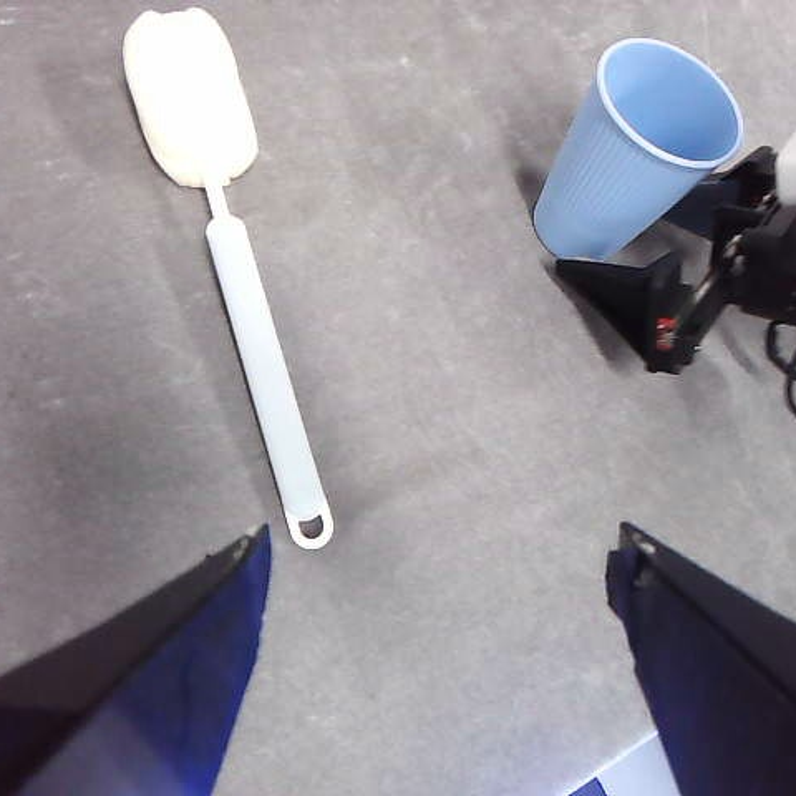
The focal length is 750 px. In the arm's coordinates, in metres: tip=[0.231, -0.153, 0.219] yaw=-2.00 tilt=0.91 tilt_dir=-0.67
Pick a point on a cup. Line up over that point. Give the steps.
Cup: at (657, 123)
Going straight down, the gripper lands at: (294, 708)
Offset right in the picture ≈ 0.170 m
Offset up in the picture ≈ 0.310 m
Picture right, in the arm's axes = (cos(yaw), sin(yaw)) = (cos(-2.00), sin(-2.00)) = (-0.416, -0.909)
Picture up, in the arm's axes = (-sin(yaw), cos(yaw)) = (0.909, -0.416)
Move = offset right × picture right + offset up × picture up = 0.170 × (-0.416, -0.909) + 0.310 × (0.909, -0.416) = (0.211, -0.283) m
Goal = tip + move = (0.231, -0.153) + (0.211, -0.283) = (0.442, -0.436) m
Length of the move = √(0.211² + (-0.283)²) = 0.353 m
Lined up before moving (within 0.02 m)? 0.353 ≥ 0.02, so no
